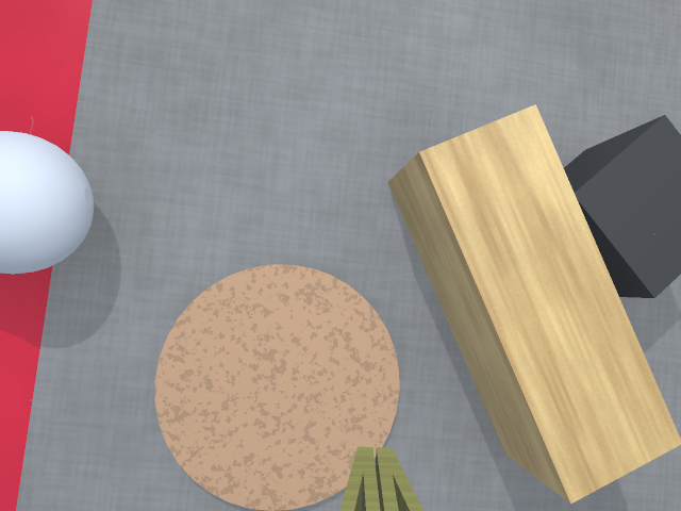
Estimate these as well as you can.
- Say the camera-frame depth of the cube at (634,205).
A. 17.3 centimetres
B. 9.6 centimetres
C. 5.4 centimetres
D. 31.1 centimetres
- A. 17.3 centimetres
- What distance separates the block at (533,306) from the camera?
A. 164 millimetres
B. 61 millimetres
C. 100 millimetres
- A. 164 millimetres
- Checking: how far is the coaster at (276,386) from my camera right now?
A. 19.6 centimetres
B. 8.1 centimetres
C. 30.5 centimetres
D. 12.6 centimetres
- A. 19.6 centimetres
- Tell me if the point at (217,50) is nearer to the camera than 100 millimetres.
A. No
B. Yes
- A. No
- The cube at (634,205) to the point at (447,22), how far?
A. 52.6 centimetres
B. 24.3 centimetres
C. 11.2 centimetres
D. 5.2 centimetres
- C. 11.2 centimetres
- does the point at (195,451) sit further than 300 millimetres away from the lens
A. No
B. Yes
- A. No
